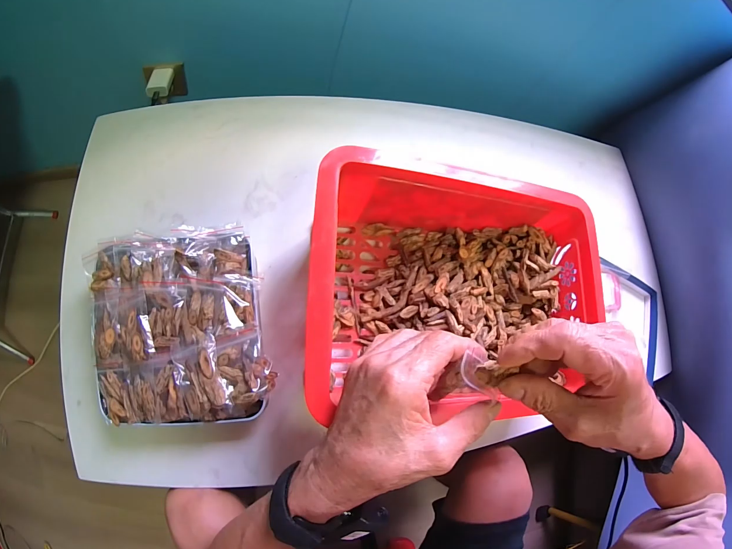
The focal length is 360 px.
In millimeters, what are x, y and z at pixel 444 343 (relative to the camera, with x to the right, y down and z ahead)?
(47, 41, 209)

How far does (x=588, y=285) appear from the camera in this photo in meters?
0.324

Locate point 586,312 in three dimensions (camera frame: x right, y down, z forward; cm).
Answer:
(22.6, 3.8, 31.9)

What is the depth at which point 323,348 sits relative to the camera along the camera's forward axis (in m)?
0.251

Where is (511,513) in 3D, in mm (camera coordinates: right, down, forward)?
(167, 287, 332)

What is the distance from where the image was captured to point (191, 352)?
0.292 meters

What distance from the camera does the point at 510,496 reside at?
34.2 centimetres

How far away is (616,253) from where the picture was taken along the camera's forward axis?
48.9cm

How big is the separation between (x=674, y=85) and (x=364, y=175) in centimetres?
65.5

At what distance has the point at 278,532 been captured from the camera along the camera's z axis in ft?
0.642

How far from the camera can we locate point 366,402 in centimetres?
19.6

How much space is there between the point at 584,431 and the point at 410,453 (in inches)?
4.10

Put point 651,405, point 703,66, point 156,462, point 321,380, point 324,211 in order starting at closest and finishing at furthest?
1. point 651,405
2. point 321,380
3. point 324,211
4. point 156,462
5. point 703,66

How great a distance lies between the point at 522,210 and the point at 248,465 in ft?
1.317

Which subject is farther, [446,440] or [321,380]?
[321,380]

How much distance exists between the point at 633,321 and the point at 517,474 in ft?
1.082

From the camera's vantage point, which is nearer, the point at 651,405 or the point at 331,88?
the point at 651,405

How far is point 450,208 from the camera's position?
13.94 inches

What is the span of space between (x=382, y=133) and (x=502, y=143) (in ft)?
0.638

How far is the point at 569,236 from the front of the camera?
35.3 centimetres

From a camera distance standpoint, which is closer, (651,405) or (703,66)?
(651,405)

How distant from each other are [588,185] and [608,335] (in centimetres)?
47.6

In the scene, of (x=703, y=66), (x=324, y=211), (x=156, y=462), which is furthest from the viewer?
(x=703, y=66)
